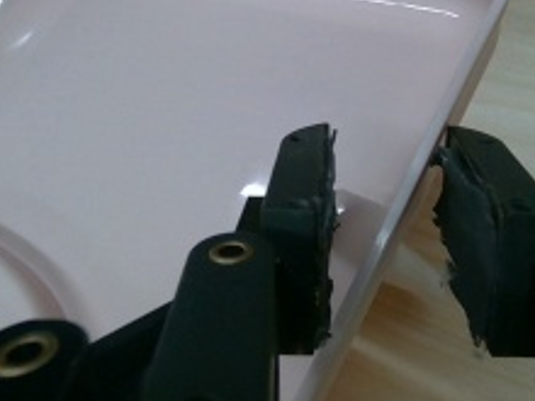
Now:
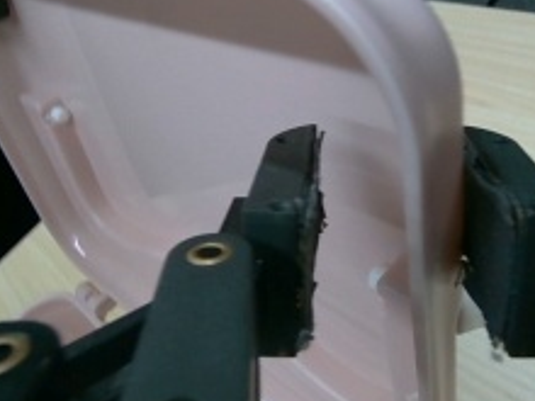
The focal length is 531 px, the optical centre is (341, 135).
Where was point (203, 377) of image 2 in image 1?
on the gripper
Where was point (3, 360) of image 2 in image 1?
on the gripper
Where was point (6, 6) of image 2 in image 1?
moved
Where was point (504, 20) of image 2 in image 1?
out of view
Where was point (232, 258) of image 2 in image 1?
on the gripper
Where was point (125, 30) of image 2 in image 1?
out of view
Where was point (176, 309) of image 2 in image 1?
on the gripper
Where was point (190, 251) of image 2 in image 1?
on the gripper
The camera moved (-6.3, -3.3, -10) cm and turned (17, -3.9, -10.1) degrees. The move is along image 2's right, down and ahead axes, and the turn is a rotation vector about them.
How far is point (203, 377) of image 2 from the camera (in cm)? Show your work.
Same point in image 1: it moves with the camera, so can't triangulate
Estimated depth: about 5.0 cm
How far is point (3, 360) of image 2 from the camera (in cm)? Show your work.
Same point in image 1: it moves with the camera, so can't triangulate
Estimated depth: about 5.5 cm
